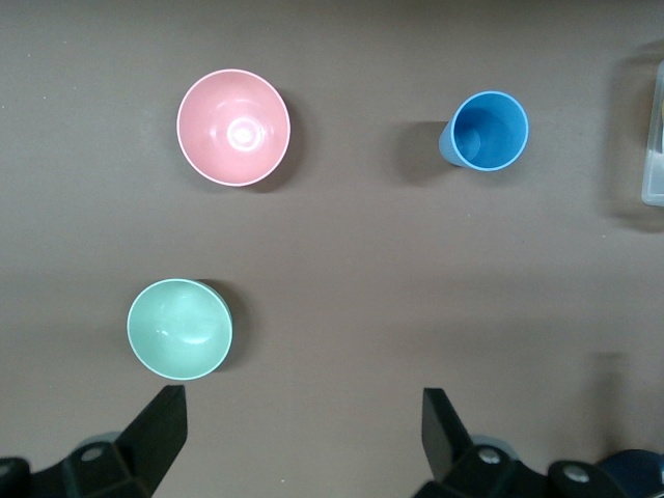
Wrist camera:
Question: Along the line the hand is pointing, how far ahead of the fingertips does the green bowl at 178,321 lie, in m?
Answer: 0.392m

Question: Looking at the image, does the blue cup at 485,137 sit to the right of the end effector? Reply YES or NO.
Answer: YES

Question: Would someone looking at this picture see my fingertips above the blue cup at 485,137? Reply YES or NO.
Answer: NO

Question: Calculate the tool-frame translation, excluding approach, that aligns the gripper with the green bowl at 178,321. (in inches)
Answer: 8.0in left and 3.3in down

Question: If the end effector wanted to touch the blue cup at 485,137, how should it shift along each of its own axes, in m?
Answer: 0.205m right, 0.163m up and 0.364m forward

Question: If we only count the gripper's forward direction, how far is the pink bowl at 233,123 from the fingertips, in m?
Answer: 0.375m

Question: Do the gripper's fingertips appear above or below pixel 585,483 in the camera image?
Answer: above

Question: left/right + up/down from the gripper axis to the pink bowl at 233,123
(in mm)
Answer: 115mm left and 180mm up

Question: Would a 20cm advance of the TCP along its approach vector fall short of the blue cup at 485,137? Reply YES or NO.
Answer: YES

